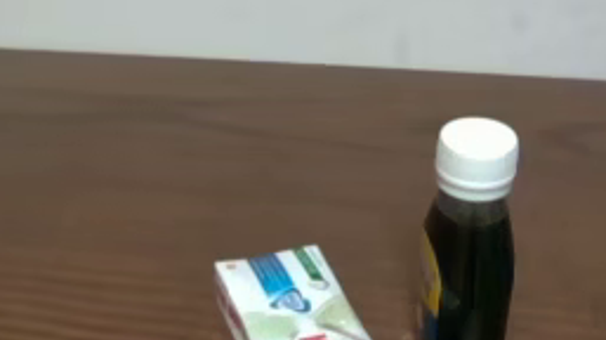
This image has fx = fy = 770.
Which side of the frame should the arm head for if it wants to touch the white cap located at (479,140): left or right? Right.
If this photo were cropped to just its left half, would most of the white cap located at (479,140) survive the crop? No.
